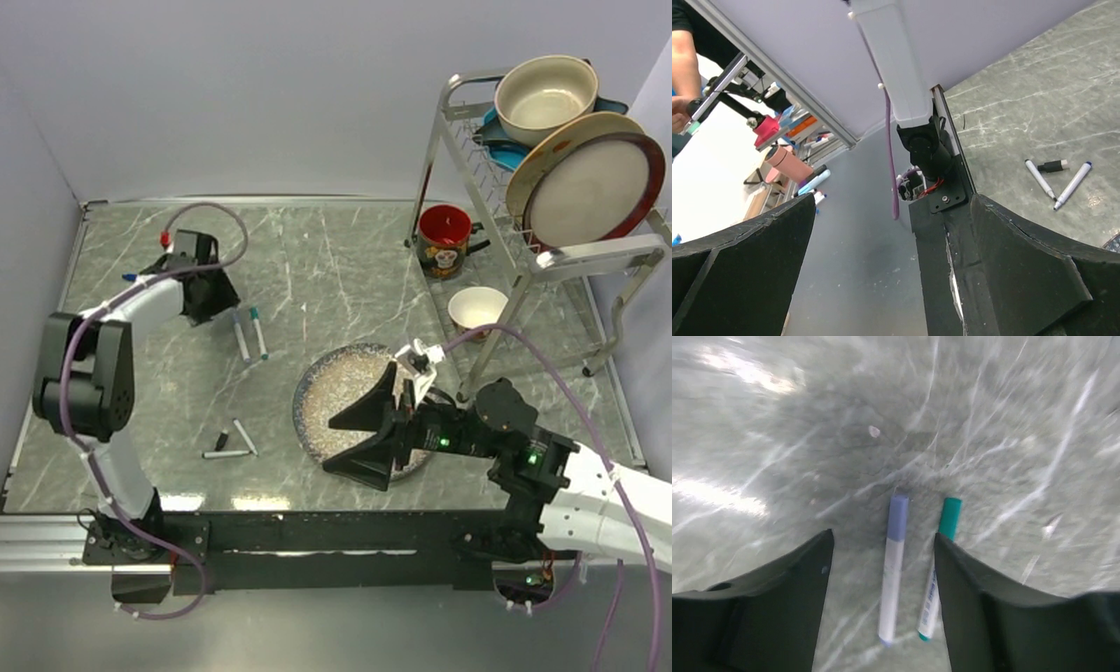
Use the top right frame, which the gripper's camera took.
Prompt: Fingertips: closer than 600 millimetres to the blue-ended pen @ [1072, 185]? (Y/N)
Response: Y

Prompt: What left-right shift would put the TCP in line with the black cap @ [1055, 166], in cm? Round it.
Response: 23 centimetres right

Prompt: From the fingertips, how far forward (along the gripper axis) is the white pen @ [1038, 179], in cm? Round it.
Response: 17 centimetres

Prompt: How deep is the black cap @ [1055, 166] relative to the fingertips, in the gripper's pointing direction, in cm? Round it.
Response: 18 centimetres

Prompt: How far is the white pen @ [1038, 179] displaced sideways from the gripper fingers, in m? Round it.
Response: 0.21 metres right

